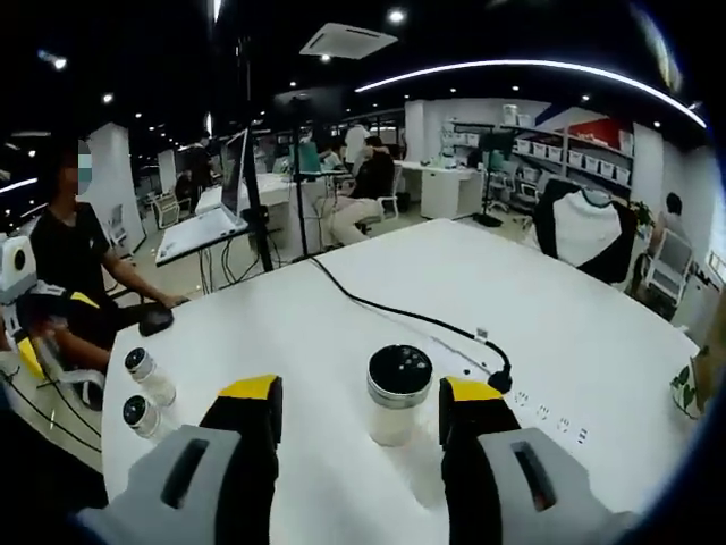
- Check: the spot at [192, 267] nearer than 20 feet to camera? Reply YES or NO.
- YES
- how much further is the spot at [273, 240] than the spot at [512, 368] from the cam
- 6.9 feet
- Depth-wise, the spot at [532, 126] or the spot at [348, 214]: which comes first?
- the spot at [348, 214]
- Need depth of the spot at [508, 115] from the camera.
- 10.6 feet
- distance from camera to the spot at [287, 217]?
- 7.0 feet
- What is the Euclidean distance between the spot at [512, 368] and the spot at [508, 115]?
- 16.7 feet
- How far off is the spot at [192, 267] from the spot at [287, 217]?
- 4.5 feet
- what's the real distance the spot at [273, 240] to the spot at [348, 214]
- 3.1 feet
